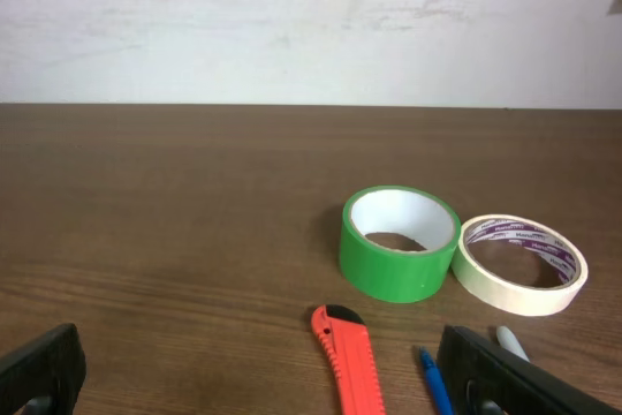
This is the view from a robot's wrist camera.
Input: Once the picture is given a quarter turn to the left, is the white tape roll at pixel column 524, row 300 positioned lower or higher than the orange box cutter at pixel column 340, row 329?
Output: Higher
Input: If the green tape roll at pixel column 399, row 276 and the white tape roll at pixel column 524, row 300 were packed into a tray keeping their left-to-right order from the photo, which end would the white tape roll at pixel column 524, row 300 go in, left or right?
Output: Right
